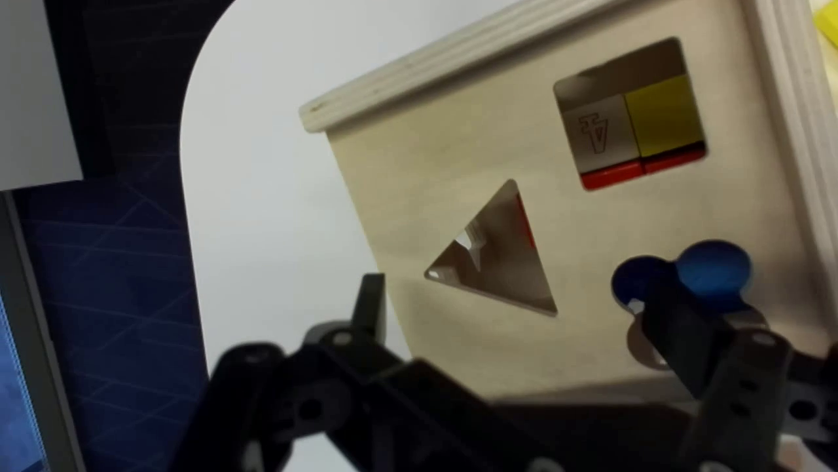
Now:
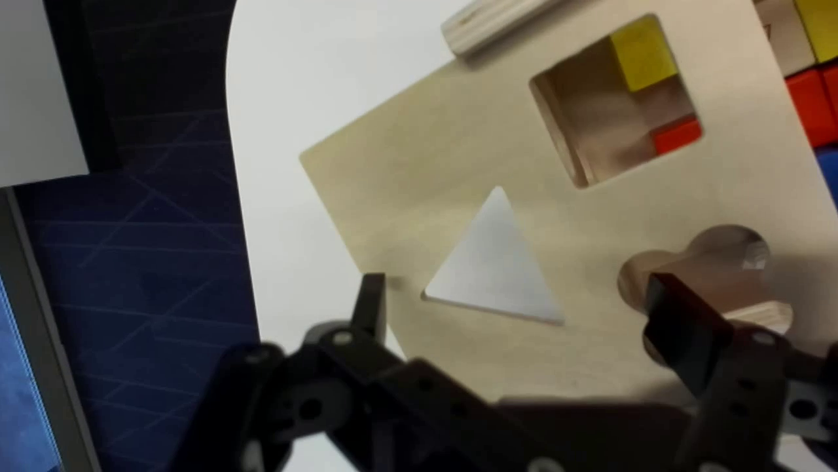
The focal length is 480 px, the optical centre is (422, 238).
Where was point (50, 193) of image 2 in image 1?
[46, 194]
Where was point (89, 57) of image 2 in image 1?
[88, 67]
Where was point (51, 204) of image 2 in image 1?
[46, 205]
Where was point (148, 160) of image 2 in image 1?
[141, 168]
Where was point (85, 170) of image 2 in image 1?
[79, 176]
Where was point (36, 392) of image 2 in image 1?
[24, 386]
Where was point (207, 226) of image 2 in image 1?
hidden
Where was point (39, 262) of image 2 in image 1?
[32, 260]
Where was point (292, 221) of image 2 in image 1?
[232, 269]
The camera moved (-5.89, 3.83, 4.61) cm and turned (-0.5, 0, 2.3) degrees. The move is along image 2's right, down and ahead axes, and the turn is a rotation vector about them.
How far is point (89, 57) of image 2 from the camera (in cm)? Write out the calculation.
Match in image 1: (88, 67)
Lens distortion: small
Without the rotation = (88, 67) rotated by (0.5, 0, -2.3) degrees = (80, 76)
Shift in y = 76 - 57 = 19 px
Pixels from centre = 76 - 238 = -162 px
Depth = (focal length * move down - pixels from centre * move ahead) / shift = (480 * 3.83 - (-162) * 4.61) / 19 = (1838.4 - (-746.82)) / 19 = 2585.22 / 19 = 136.1 cm
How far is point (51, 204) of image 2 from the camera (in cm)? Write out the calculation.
Match in image 1: (46, 205)
Lens distortion: small
Without the rotation = (46, 205) rotated by (0.5, 0, -2.3) degrees = (45, 216)
Shift in y = 216 - 204 = 12 px
Pixels from centre = 216 - 238 = -22 px
Depth = (focal length * move down - pixels from centre * move ahead) / shift = (480 * 3.83 - (-22) * 4.61) / 12 = (1838.4 - (-101.42)) / 12 = 1939.82 / 12 = 161.7 cm
